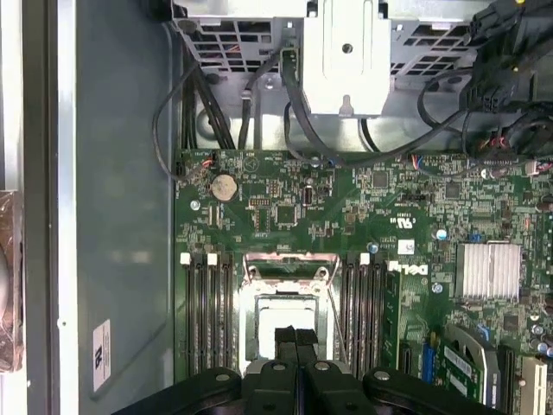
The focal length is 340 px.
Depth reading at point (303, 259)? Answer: 10.9 inches
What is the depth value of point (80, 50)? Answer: 5.0 inches
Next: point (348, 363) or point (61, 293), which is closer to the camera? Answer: Point (61, 293)
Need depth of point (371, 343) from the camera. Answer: 10.9 inches
